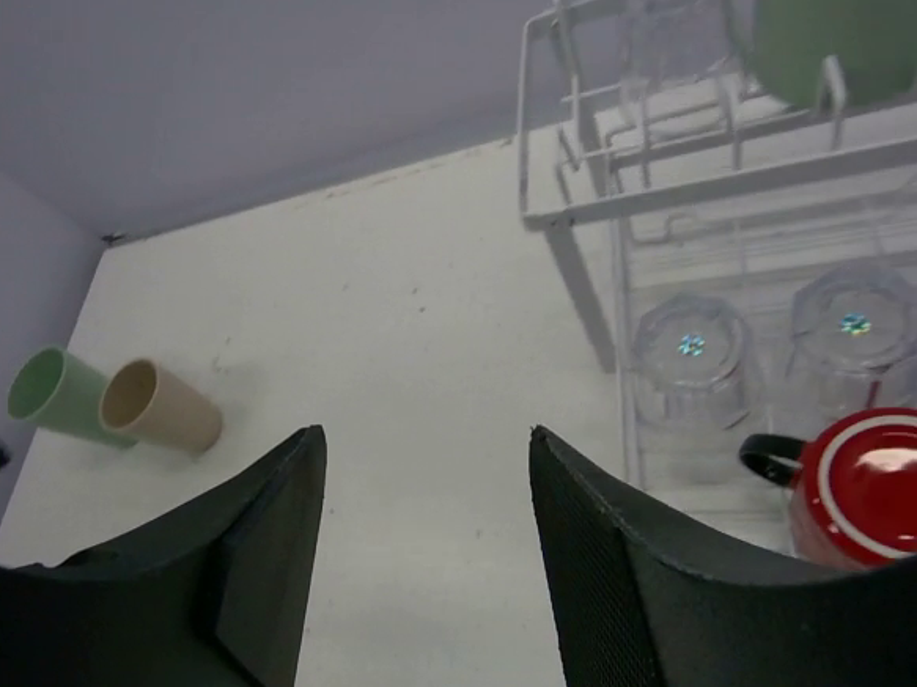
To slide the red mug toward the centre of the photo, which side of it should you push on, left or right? right
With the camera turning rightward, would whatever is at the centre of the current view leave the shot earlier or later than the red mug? earlier
